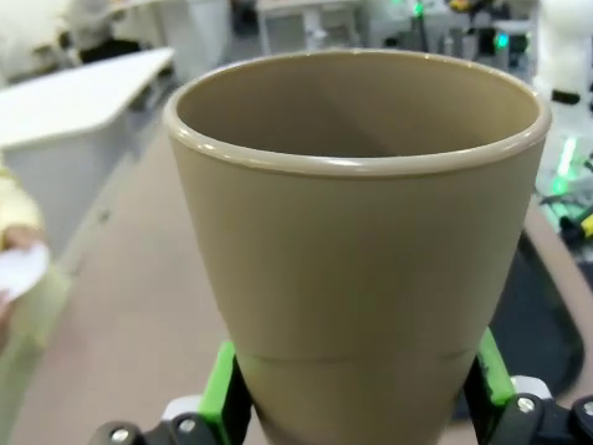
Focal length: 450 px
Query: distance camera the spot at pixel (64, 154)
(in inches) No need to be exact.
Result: about 50 in
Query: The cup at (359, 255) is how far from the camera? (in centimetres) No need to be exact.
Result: about 7 cm
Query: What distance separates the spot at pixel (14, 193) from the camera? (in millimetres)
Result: about 568 mm
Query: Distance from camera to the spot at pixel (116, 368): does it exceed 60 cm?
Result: no
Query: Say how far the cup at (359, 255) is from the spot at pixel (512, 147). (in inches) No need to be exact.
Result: about 1 in
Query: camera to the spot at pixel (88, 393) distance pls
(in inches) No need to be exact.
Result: about 16 in
